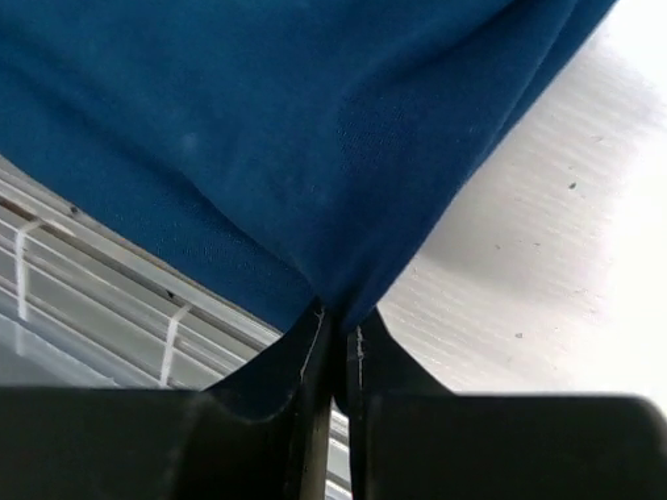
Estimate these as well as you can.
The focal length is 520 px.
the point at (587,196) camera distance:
168 mm
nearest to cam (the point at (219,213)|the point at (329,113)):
The point at (329,113)
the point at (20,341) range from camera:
332 mm
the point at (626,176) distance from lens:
161 mm
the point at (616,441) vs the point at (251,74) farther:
The point at (251,74)
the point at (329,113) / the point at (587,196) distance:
91 mm
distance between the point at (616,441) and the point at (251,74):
170 mm
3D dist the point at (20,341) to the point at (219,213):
214 mm
